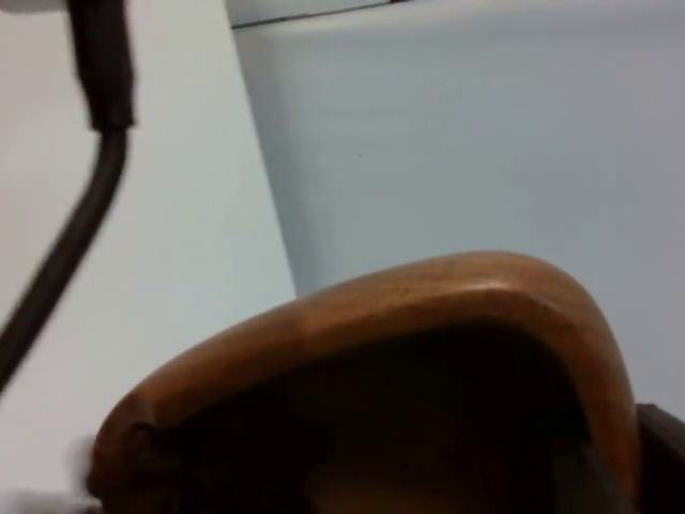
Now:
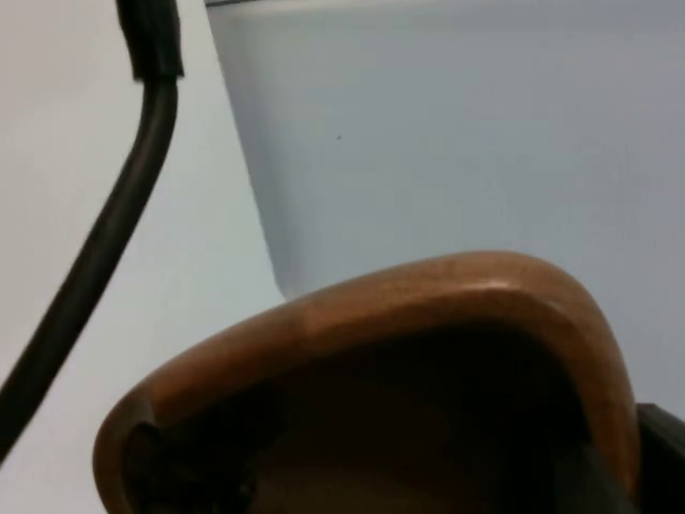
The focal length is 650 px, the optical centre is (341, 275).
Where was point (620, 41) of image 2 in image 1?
[621, 60]
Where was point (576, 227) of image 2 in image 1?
[583, 244]
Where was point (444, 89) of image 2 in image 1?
[450, 108]
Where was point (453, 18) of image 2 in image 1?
[456, 39]
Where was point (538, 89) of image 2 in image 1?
[542, 108]
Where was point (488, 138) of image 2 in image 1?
[494, 156]
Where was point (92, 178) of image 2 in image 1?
hidden
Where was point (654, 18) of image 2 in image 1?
[655, 37]
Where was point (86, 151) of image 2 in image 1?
hidden
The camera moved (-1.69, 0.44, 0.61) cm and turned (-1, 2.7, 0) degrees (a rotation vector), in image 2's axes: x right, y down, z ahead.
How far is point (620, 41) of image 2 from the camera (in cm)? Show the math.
In image 1: (621, 60)
Lens distortion: small
With the camera's turn undone = (621, 60) rotated by (1, -2.7, 0) degrees = (587, 52)
Disparity in x = 587 - 620 = -33 px
Pixels from centre = 587 - 341 = 246 px
Depth = (focal length * move right - pixels from centre * move ahead) / disparity = (650 * (-1.69) - 246 * 0.61) / (-33) = (-1098.5 - 150.06) / (-33) = -1248.56 / (-33) = 37.8 cm
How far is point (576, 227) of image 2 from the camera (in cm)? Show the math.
In image 1: (583, 244)
Lens distortion: small
With the camera's turn undone = (583, 244) rotated by (1, -2.7, 0) degrees = (549, 233)
Disparity in x = 549 - 576 = -27 px
Pixels from centre = 549 - 341 = 208 px
Depth = (focal length * move right - pixels from centre * move ahead) / disparity = (650 * (-1.69) - 208 * 0.61) / (-27) = (-1098.5 - 126.88) / (-27) = -1225.38 / (-27) = 45.4 cm
